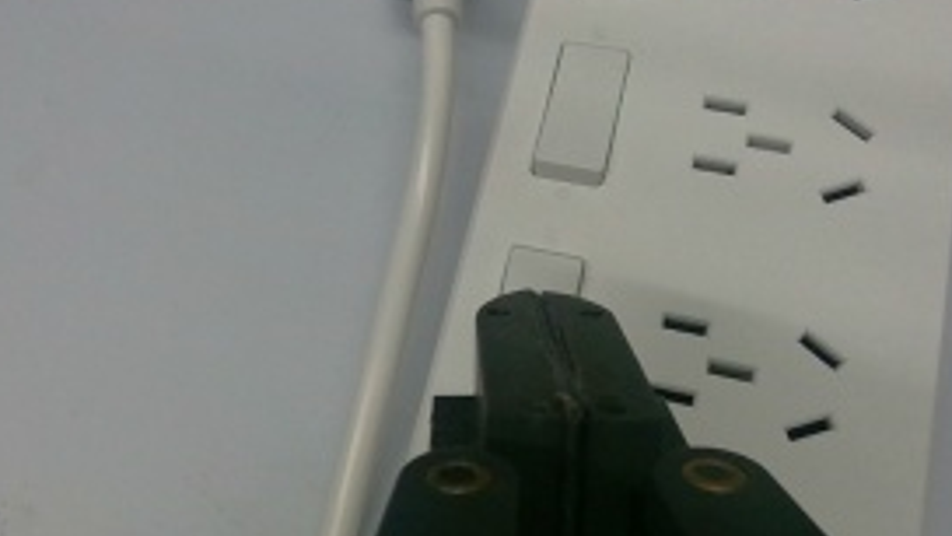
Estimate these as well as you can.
Seen from the camera, does reaching the white plastic power strip at (722,173) from its left put the hand between the switch at (572,148) and the white plastic power strip at (722,173)?
Yes
Does the left half of the photo contain more or less of the white plastic power strip at (722,173) than the right half?
Less
